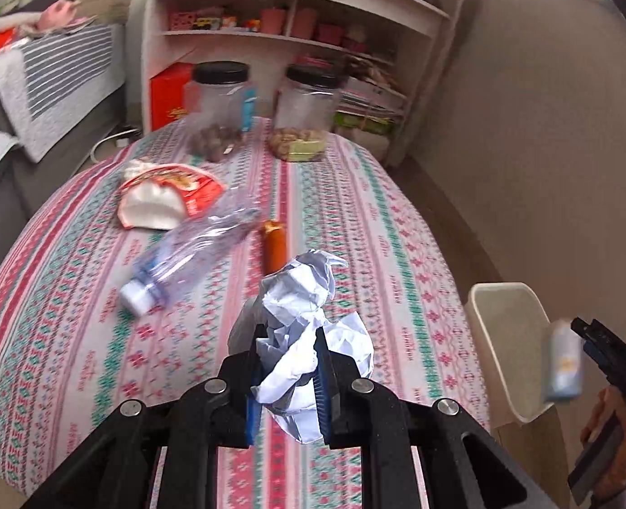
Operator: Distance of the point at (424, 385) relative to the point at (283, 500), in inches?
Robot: About 6.9 in
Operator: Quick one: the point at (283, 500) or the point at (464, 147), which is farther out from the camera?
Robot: The point at (464, 147)
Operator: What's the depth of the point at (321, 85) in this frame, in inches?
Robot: About 15.3 in
